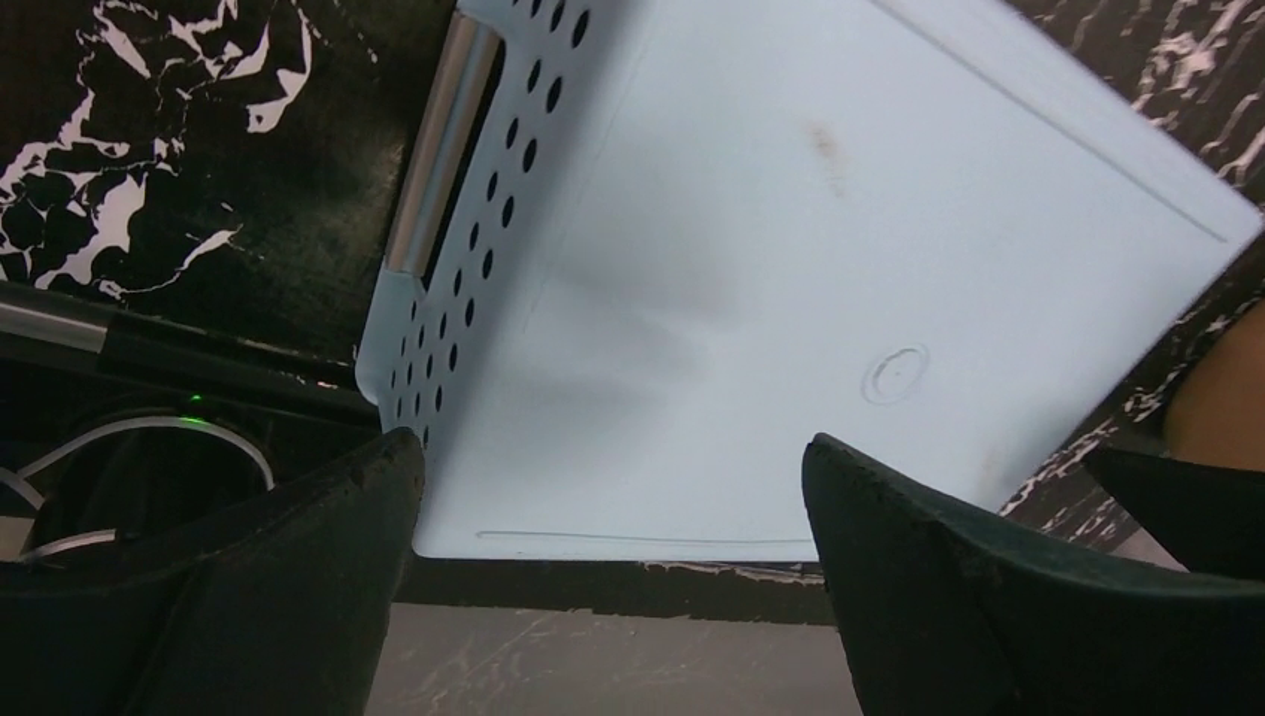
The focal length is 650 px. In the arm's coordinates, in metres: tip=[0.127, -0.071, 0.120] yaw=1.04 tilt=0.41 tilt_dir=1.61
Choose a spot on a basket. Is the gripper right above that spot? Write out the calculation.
Basket: at (819, 217)
Spot straight below the gripper: (580, 380)
Error right in the picture ≈ 0.063 m
Error up in the picture ≈ 0.036 m
Picture right, in the arm's axes = (cos(yaw), sin(yaw)) = (cos(1.04), sin(1.04)) = (0.506, 0.862)
Picture up, in the arm's axes = (-sin(yaw), cos(yaw)) = (-0.862, 0.506)
Move = error right × picture right + error up × picture up = 0.063 × (0.506, 0.862) + 0.036 × (-0.862, 0.506) = (0.001, 0.073) m
Target = tip + move = (0.127, -0.071) + (0.001, 0.073) = (0.128, 0.002) m
Distance to move = √(0.001² + 0.073²) = 0.073 m
Lined up (within 0.02 m)? 0.073 ≥ 0.02, so no
